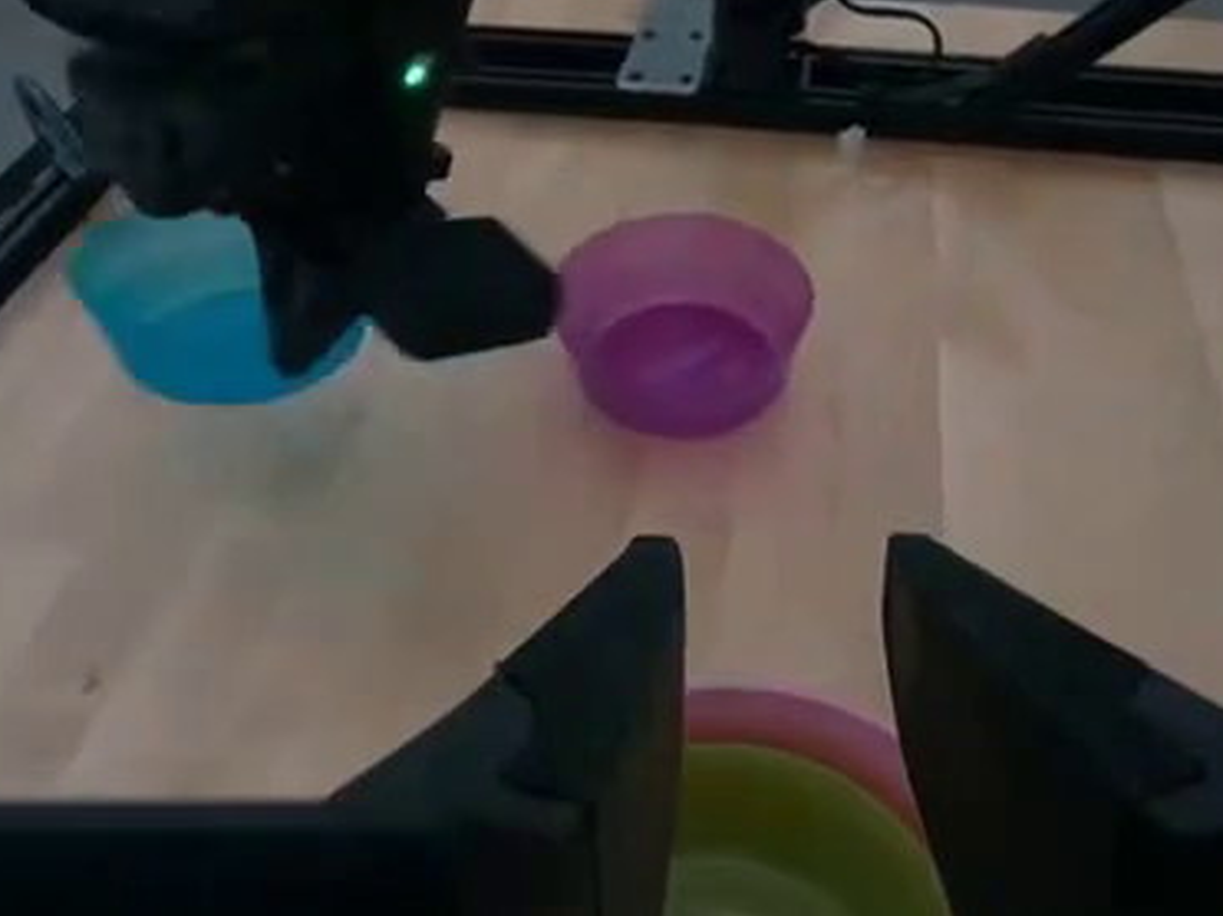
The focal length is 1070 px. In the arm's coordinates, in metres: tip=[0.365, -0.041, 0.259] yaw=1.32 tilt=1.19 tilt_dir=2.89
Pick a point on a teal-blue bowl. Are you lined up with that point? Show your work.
Teal-blue bowl: pixel (202, 311)
Spot straight below the gripper: below the image
Offset right in the image ≈ -0.200 m
Offset up in the image ≈ 0.260 m
Image right, in the arm's axes = (cos(yaw), sin(yaw)) = (cos(1.32), sin(1.32)) = (0.248, 0.969)
Image up, in the arm's axes = (-sin(yaw), cos(yaw)) = (-0.969, 0.248)
Move = offset right * image right + offset up * image up = -0.200 * (0.248, 0.969) + 0.260 * (-0.969, 0.248) = (-0.302, -0.129) m
Target = tip + move = (0.365, -0.041) + (-0.302, -0.129) = (0.063, -0.170) m
Length of the move = sqrt((-0.302)^2 + (-0.129)^2) = 0.328 m
Lined up (within 0.02 m)? 0.328 >= 0.02, so no
